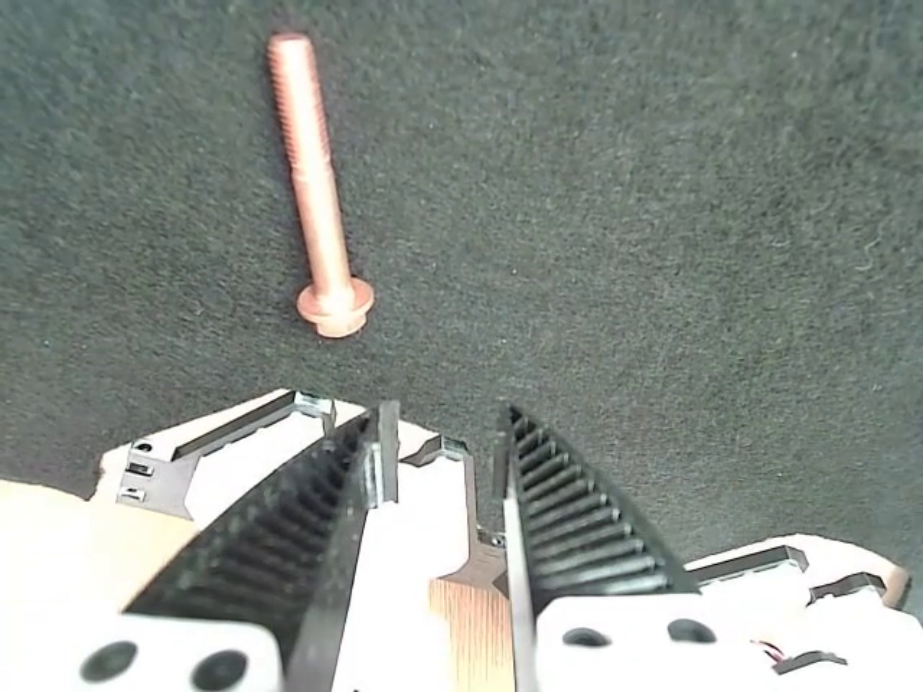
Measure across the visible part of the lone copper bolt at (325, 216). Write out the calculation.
Physical span ≈ 7.5 cm
Opposite edges: (305, 36), (339, 337)
Span in the image = √((339 − 305)² + (337 − 36)²) = 303 px
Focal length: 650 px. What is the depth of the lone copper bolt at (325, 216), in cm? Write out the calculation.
Depth = focal length × physical span / span in the image = 650 × 7.5 / 303 = 16.1 cm
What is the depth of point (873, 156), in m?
0.148
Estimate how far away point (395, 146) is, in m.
0.154
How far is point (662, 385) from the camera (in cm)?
19.9
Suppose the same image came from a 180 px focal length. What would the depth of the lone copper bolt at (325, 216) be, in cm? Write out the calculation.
Depth = focal length × physical span / span in the image = 180 × 7.5 / 303 = 4.5 cm
